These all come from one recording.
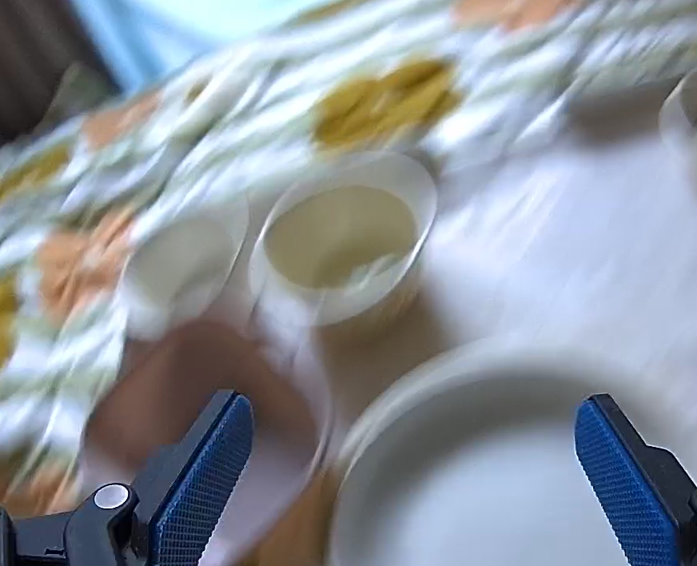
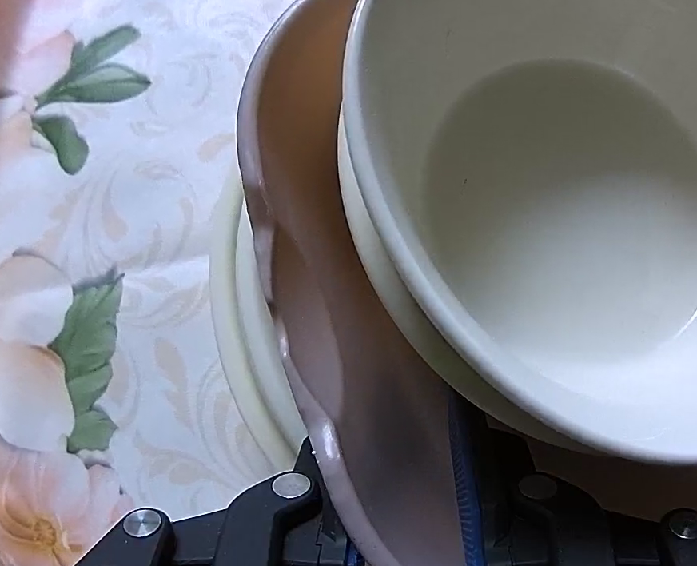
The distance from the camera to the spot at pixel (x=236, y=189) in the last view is 16.8 cm.
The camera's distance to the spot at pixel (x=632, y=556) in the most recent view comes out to 6.2 cm.
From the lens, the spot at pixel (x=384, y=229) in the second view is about 6.8 cm away.
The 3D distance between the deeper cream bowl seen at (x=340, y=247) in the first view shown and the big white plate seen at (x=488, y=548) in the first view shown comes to 21.7 cm.
